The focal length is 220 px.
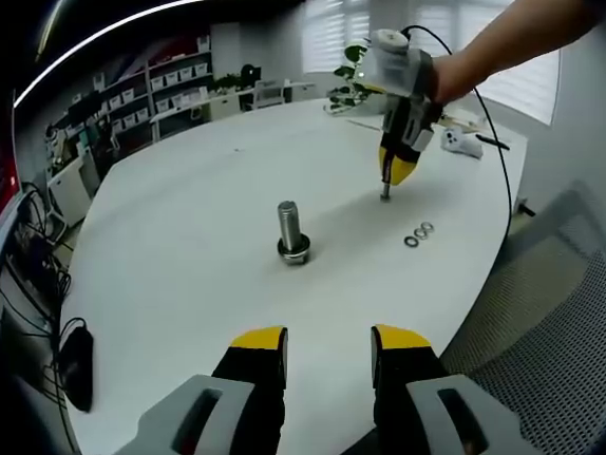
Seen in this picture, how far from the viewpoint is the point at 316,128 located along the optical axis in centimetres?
66.1

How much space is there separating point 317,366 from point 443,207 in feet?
0.99

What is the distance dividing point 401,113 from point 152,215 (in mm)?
448

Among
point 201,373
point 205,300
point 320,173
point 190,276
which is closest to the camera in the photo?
point 201,373

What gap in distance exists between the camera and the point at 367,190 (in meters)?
0.35

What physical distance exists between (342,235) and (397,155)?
12.8cm

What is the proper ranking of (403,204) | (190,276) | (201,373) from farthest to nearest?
(403,204), (190,276), (201,373)

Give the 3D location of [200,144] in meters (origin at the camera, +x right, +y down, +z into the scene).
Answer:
(-0.353, -0.279, 0.664)

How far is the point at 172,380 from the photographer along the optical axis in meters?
0.15

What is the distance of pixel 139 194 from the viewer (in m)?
0.43

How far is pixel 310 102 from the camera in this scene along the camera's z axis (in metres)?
1.11

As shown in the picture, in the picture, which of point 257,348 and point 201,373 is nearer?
point 257,348

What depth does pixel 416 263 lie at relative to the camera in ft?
0.76

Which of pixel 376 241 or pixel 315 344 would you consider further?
pixel 376 241

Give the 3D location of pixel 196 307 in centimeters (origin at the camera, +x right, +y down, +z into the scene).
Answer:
(-11.5, 8.4, 21.0)

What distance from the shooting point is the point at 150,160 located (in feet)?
2.06

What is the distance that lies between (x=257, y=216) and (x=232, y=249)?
0.07 metres

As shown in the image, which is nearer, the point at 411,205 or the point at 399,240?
the point at 399,240

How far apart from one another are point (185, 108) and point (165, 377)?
3.08 meters

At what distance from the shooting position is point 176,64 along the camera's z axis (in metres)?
3.23

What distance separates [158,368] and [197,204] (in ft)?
0.92

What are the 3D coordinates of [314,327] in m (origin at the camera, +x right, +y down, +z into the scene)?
(0.009, 0.090, 0.188)

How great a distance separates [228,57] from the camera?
12.021ft
